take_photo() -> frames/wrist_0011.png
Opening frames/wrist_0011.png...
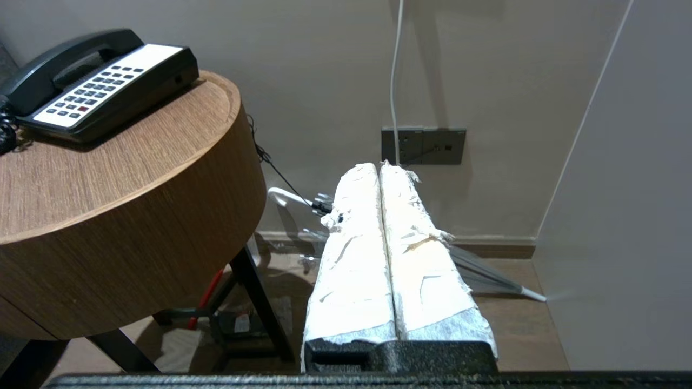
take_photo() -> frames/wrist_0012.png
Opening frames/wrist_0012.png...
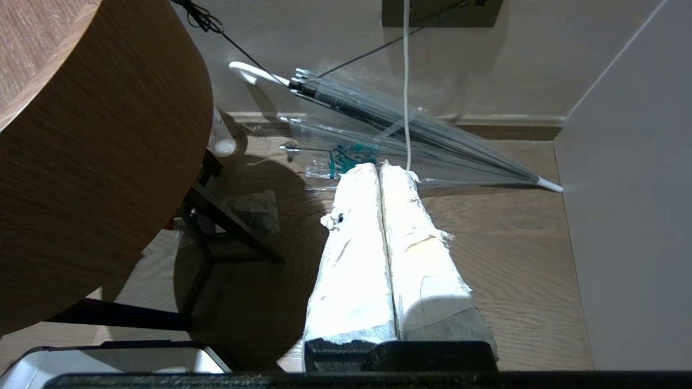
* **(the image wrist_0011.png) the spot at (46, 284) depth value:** 0.324 meters
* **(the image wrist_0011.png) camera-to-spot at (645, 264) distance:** 0.491 meters
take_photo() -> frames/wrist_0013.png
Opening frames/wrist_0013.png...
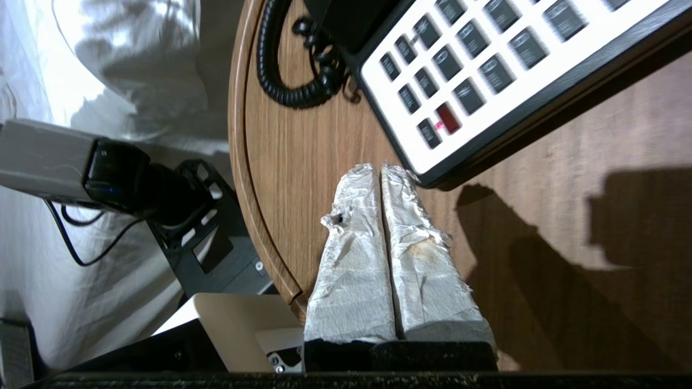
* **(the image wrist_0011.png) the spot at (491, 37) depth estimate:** 0.580 meters
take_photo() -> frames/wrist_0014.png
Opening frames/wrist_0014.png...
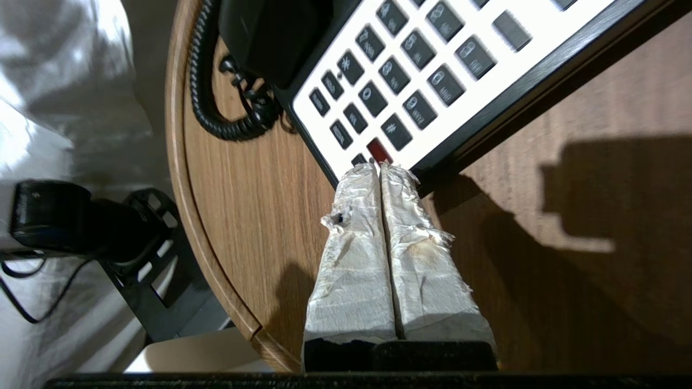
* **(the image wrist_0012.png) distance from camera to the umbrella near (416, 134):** 0.672 meters
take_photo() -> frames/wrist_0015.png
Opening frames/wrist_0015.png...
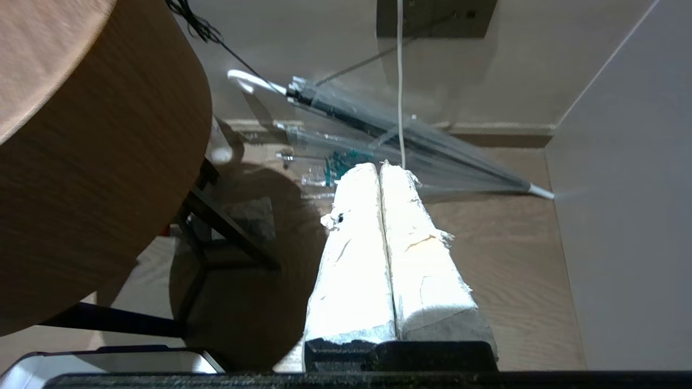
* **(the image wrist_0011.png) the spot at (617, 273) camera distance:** 0.558 meters
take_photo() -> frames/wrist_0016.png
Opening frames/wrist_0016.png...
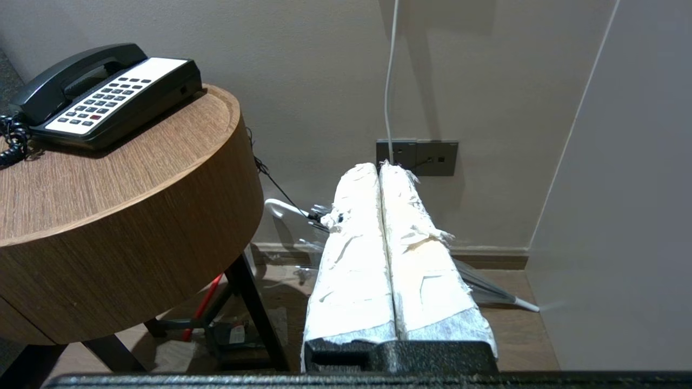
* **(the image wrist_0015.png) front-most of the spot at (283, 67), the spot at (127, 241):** the spot at (127, 241)
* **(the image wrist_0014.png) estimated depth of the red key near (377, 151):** 0.170 meters
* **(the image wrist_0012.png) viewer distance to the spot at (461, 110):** 0.749 meters
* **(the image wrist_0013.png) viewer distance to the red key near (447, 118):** 0.169 meters
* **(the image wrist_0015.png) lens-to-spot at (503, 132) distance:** 0.787 meters
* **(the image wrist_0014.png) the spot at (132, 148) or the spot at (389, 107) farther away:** the spot at (132, 148)
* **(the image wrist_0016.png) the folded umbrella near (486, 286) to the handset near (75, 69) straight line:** 0.900 meters
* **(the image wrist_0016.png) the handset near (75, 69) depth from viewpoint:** 0.472 meters
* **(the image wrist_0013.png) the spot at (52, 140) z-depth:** 0.410 meters
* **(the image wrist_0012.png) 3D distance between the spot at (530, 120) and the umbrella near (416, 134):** 0.284 meters
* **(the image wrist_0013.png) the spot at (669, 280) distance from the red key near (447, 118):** 0.119 meters
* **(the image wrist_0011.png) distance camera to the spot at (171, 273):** 0.388 meters
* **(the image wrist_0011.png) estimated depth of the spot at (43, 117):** 0.408 meters
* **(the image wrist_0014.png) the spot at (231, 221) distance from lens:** 0.289 meters
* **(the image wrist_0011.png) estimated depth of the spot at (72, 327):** 0.371 meters
